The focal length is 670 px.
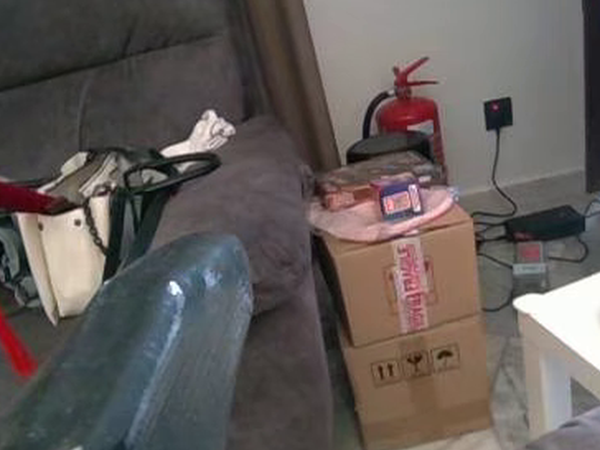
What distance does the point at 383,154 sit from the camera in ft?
4.606

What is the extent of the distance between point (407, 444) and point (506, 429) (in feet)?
0.599

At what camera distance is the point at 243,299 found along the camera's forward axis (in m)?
0.098

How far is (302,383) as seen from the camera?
873 mm

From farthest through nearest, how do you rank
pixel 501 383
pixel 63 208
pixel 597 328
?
pixel 501 383 > pixel 63 208 > pixel 597 328

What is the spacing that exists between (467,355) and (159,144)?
66.9 cm

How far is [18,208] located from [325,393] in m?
0.466

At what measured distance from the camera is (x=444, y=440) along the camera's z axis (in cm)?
115.1

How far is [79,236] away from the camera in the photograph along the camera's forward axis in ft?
3.159

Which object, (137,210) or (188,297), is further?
(137,210)

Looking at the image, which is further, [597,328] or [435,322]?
[435,322]

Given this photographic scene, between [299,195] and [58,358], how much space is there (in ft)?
3.016

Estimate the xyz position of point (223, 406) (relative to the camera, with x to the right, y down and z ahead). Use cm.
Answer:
(-1.0, 2.3, 8.3)

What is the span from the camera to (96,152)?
45.90 inches

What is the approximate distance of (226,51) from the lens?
1288 mm

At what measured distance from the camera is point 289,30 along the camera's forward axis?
60.17 inches

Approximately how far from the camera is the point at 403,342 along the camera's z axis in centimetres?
108.1

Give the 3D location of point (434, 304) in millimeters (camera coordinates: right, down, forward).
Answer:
(222, 133, 1063)

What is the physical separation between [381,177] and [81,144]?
0.548 metres

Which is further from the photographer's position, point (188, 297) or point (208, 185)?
point (208, 185)

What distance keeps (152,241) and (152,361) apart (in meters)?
0.829

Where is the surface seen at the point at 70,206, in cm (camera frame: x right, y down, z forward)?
(-31.8, -2.2, 96.6)

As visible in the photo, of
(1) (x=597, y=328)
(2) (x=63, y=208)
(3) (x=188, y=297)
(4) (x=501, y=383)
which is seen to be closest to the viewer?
(3) (x=188, y=297)
